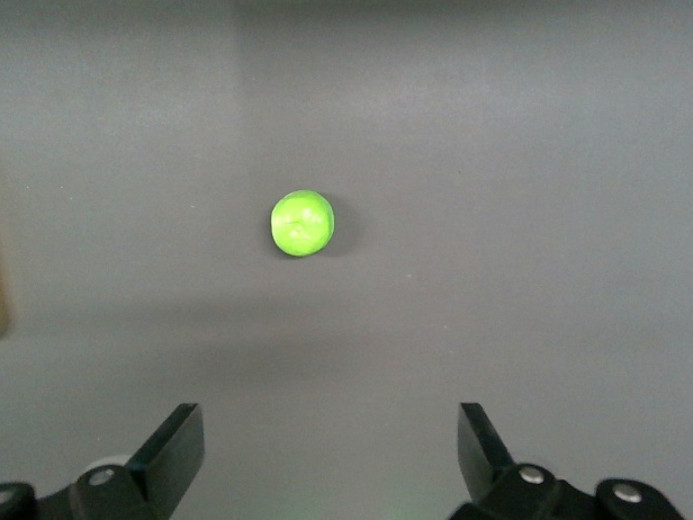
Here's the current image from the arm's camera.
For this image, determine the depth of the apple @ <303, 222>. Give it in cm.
Its depth is about 49.2 centimeters.
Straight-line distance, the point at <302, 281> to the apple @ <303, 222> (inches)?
It's about 4.3 inches.
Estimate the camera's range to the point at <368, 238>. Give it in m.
Maybe 0.562 meters.
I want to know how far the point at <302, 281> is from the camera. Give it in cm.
Roughly 57.5 centimeters.
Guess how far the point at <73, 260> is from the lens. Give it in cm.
It's about 57.0 centimeters away.
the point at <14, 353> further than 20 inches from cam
yes
